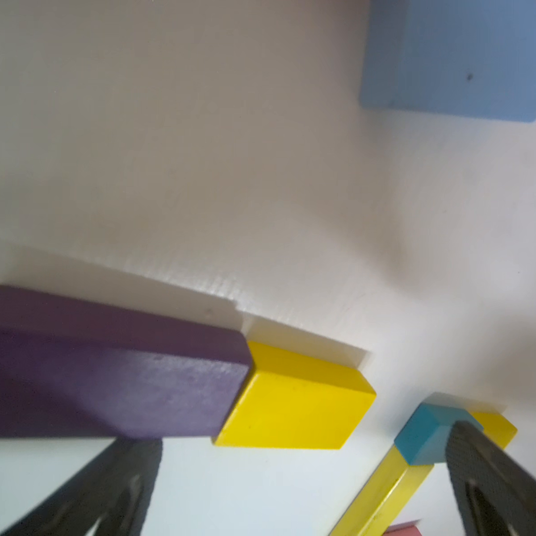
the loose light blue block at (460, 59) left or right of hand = right
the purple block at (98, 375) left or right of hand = left
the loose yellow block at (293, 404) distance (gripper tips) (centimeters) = 1.0
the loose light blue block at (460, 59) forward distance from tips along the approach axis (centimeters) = 2.7
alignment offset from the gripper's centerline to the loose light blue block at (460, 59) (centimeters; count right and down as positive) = [3.9, -9.8]
